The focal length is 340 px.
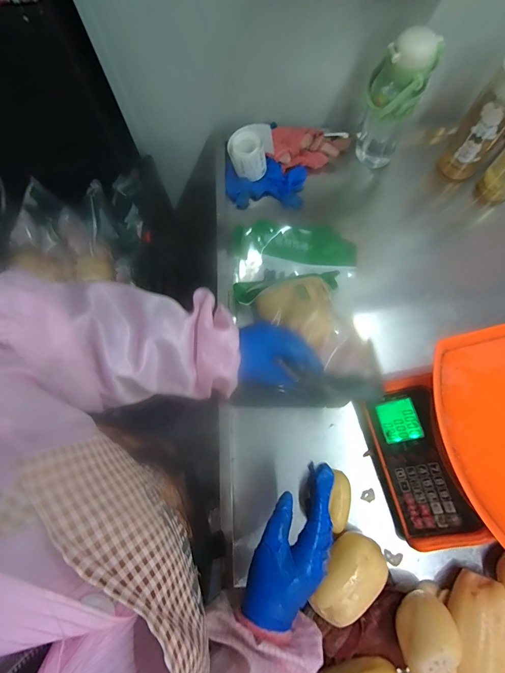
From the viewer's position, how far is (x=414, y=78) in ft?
1.671

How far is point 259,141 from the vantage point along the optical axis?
2.112 feet

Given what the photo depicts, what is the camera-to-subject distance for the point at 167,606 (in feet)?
0.770

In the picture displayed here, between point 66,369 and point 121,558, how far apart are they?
0.176 meters

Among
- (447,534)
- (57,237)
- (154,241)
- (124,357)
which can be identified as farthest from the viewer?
(154,241)

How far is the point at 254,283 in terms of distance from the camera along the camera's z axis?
1.998 feet

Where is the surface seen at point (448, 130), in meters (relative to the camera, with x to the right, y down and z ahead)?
(0.408, -0.429, 0.712)

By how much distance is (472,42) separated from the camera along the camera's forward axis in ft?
1.902

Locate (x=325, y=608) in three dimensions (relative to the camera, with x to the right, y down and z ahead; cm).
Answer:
(9.0, 33.8, 42.5)

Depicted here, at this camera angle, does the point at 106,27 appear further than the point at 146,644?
Yes

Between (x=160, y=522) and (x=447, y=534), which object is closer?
(x=160, y=522)

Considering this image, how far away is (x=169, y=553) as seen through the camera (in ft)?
0.877

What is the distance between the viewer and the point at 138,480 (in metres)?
0.286

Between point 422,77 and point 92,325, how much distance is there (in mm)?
583

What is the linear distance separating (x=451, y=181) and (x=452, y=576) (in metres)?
0.696

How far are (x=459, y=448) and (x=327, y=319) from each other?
0.233 m

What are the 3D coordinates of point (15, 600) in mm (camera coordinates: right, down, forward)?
(-107, 119, 154)

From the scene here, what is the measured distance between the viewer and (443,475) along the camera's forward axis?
46.4cm

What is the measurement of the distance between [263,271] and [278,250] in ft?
0.154

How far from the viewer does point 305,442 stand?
1.839 ft

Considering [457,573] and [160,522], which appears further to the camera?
[457,573]

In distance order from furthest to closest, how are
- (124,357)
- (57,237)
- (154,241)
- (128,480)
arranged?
(154,241), (57,237), (124,357), (128,480)

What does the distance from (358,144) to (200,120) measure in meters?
0.334
